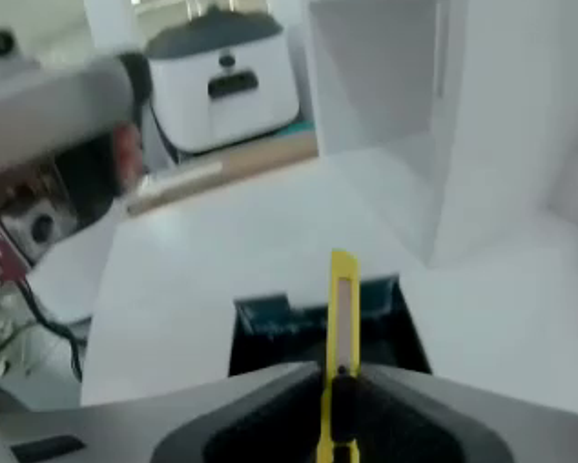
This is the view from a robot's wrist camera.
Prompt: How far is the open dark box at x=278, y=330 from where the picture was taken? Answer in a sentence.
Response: From where the picture was taken, the open dark box at x=278, y=330 is about 22.1 cm away.

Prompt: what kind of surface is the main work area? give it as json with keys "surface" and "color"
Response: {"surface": "tabletop", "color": "white"}

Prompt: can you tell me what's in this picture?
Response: a gripper holds a yellow utility knife over an open black box on a white table, with a white appliance with a dark lid in the blurry background.

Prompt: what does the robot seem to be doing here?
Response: putting a yellow cutter into a box

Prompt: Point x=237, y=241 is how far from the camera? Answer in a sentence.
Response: Measured from the camera, point x=237, y=241 is 34.7 cm away.

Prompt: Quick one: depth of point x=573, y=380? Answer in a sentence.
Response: In this image, the depth of point x=573, y=380 is roughly 12.2 cm.

